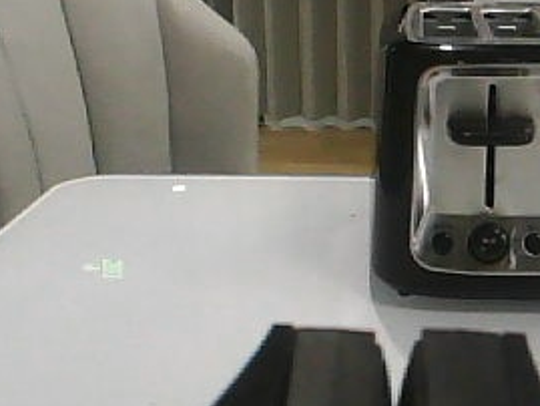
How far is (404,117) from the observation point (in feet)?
2.02

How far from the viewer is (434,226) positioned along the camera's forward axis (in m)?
0.63

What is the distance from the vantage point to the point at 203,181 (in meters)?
0.95

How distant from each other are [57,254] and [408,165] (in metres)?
0.30

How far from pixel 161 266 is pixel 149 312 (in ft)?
0.27

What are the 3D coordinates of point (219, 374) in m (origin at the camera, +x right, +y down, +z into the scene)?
(-0.028, 0.099, 0.580)

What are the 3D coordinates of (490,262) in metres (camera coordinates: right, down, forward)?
(0.141, 0.038, 0.622)

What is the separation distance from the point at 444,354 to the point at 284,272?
614mm

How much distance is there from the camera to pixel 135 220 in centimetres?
85.0

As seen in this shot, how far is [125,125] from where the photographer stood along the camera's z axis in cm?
172.8

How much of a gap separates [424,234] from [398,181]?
0.04 meters

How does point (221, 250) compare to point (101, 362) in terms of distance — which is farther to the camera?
point (221, 250)

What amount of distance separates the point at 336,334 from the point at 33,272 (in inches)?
26.10

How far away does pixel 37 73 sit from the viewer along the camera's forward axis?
63.86 inches

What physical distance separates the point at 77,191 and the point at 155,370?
0.38 meters

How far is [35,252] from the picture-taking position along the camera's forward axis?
0.79 m

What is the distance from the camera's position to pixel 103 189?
3.088 ft

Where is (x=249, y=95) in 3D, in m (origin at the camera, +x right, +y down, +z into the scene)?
(-0.035, -0.193, 1.778)

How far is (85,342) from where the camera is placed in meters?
0.63
